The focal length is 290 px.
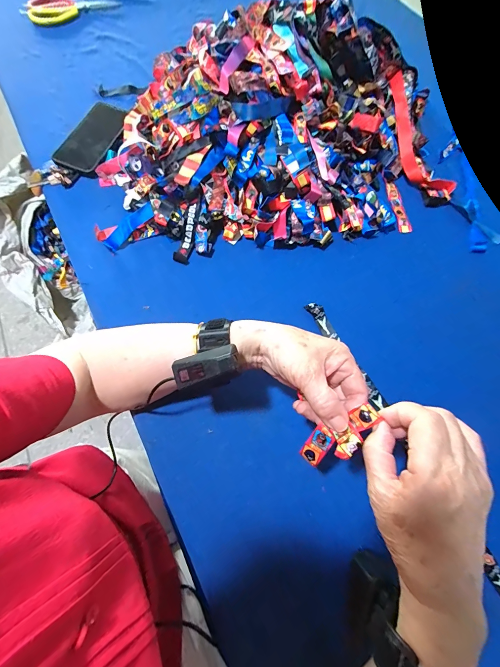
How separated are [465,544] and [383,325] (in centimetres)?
32.2

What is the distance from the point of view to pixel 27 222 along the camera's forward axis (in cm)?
96.2

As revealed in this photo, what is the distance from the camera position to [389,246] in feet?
1.598

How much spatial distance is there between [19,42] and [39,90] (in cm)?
20.9

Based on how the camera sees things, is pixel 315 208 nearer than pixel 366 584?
No

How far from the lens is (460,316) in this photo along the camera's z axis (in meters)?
0.463

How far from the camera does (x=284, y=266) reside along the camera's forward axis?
1.553 ft

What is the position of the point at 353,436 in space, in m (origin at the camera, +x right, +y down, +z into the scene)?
(0.093, 0.093, 0.263)

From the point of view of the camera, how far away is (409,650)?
0.683 ft

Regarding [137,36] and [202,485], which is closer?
[202,485]

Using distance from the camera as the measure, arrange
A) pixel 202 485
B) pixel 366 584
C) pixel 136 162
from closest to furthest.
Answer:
pixel 366 584 < pixel 202 485 < pixel 136 162

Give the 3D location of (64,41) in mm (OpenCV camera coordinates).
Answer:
(-420, -663, 663)

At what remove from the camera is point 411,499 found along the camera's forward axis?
0.693 ft

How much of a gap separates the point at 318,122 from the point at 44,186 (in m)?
0.474

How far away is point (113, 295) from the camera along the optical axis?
434 mm

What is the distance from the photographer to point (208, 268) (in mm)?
456

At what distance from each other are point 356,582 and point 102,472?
33.1cm

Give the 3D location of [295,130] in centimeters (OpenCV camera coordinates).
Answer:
(7.2, -32.0, 46.1)

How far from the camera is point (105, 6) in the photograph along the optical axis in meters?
0.724

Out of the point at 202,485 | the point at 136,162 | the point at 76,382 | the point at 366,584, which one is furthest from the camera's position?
the point at 136,162

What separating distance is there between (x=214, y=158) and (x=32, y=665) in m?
0.553

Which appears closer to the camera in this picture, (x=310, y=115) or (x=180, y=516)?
(x=180, y=516)

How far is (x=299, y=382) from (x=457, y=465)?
0.430 feet
